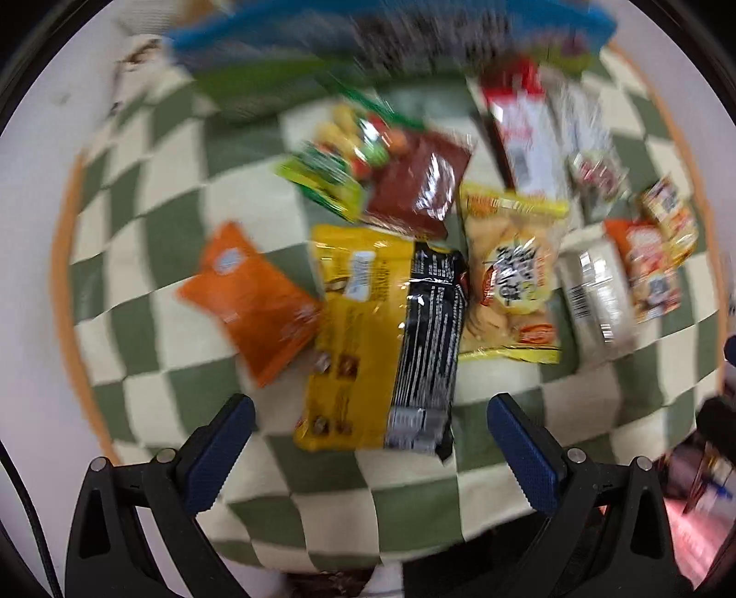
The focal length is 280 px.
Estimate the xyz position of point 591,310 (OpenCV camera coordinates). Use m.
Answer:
(0.175, -0.004, 0.179)

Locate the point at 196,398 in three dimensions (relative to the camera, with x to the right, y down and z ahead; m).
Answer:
(-0.141, 0.065, 0.185)

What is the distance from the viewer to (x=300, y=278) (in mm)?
184

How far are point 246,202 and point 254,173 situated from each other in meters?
0.024

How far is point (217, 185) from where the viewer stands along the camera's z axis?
183 millimetres

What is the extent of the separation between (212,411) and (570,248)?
316mm

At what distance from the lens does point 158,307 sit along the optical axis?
0.183 metres

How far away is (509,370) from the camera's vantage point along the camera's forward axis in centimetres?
19.5

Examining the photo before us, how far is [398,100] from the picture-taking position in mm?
194

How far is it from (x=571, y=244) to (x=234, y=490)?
0.359 metres

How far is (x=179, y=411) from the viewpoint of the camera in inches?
7.27

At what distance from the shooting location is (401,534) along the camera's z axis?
0.186 metres

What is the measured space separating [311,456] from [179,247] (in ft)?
0.636

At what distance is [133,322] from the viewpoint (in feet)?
0.594
